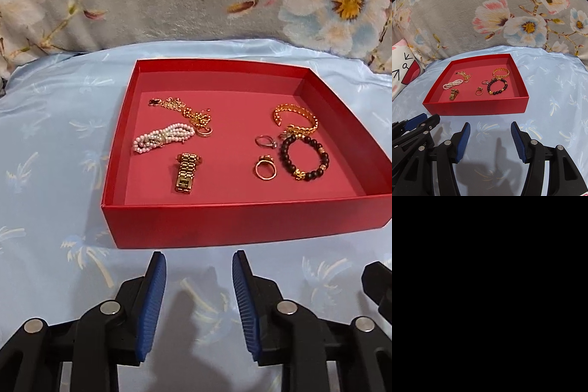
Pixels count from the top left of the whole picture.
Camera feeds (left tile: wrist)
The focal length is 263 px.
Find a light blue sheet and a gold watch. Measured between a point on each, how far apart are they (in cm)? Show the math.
Light blue sheet: at (6, 211), depth ~ 19.2 cm
Gold watch: at (186, 177), depth ~ 21.8 cm
Difference in the image plane ~ 16.7 cm
Depth difference = 21.8 - 19.2 = 2.6 cm
Distance = sqrt(difference in the image plane**2 + depth difference**2) = sqrt(16.7**2 + 2.6**2) = 16.9 cm
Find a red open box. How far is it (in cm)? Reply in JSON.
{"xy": [253, 221], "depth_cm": 16.7}
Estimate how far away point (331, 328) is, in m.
0.069
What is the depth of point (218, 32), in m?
0.412
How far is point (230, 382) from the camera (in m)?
0.121
